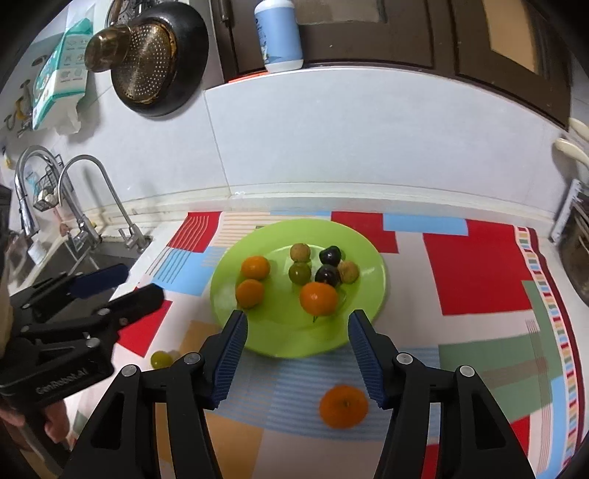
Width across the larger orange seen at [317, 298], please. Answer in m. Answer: 0.040
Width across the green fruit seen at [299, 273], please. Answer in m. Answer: 0.027
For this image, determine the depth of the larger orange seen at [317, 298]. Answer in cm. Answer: 22.6
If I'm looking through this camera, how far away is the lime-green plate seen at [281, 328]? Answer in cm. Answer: 23.9
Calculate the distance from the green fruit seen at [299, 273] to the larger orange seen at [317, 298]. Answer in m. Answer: 0.054
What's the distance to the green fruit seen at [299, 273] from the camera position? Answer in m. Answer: 0.272
